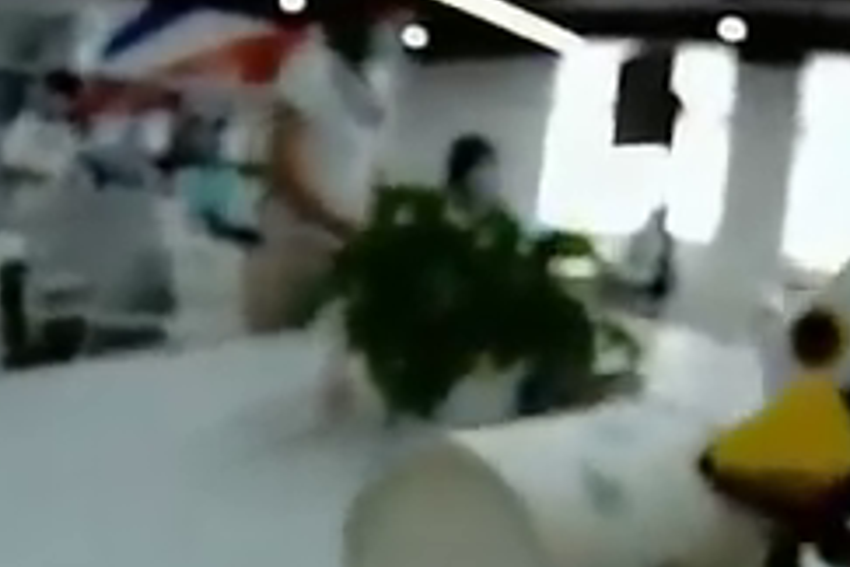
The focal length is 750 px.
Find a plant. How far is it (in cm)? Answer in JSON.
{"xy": [449, 295], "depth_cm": 77.8}
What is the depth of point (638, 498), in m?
0.152
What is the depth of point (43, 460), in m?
0.744
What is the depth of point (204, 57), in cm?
509.8
